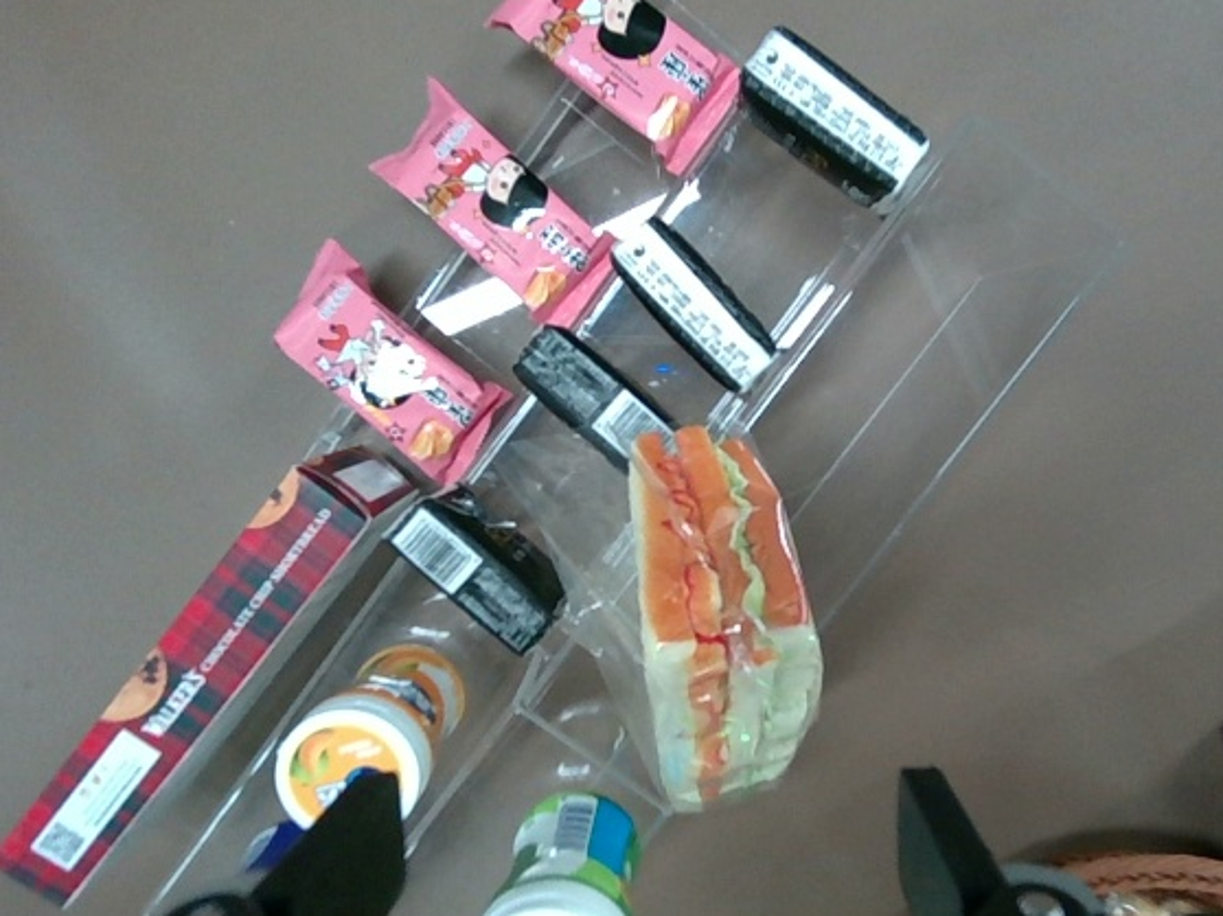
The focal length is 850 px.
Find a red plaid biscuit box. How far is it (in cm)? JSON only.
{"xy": [323, 507], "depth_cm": 36.1}
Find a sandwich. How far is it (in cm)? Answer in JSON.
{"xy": [733, 660], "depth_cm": 22.9}
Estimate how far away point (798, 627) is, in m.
0.226
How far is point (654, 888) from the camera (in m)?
0.512
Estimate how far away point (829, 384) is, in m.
0.473
